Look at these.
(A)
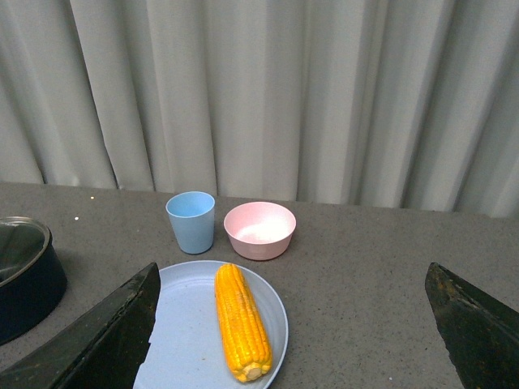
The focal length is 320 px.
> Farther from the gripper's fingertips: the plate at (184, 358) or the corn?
the plate
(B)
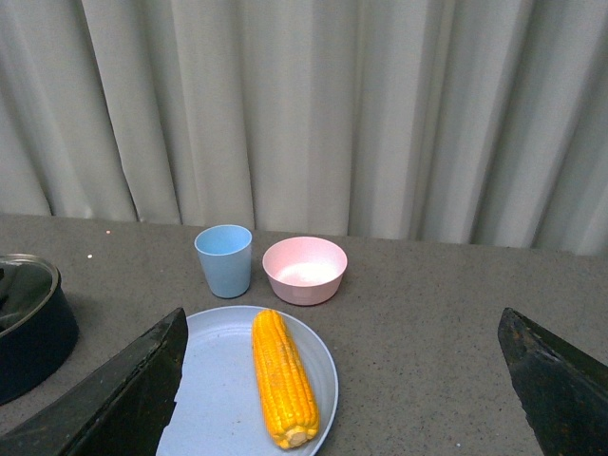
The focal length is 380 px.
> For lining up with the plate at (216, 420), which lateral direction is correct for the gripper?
left
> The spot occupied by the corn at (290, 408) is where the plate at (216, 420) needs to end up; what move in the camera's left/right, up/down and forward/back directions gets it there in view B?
7.5cm to the right, 3.0cm up, 4.0cm back
